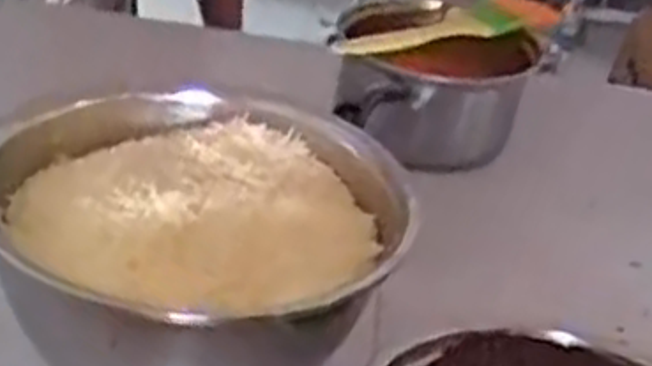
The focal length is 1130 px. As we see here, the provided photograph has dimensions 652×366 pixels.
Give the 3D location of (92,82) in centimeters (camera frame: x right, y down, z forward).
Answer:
(-23.4, -10.2, 112.6)

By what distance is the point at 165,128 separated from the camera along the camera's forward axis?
0.72 m

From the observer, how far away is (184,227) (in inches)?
24.42

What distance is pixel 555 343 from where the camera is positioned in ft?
2.21

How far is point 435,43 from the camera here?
2.954ft

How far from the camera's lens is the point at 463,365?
657 mm

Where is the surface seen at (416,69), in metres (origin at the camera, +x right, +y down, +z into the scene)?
(0.065, -0.083, 0.860)

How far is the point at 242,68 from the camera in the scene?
1.10m

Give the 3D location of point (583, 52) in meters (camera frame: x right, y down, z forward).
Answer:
(0.529, -0.269, 2.456)

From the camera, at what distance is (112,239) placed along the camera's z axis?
60.7 centimetres

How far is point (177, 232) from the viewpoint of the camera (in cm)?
61.6

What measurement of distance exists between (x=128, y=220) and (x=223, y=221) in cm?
5.4

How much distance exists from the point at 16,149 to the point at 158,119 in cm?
9.3

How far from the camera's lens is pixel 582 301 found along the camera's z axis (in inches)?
33.44

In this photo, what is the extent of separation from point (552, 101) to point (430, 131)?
10.0 centimetres
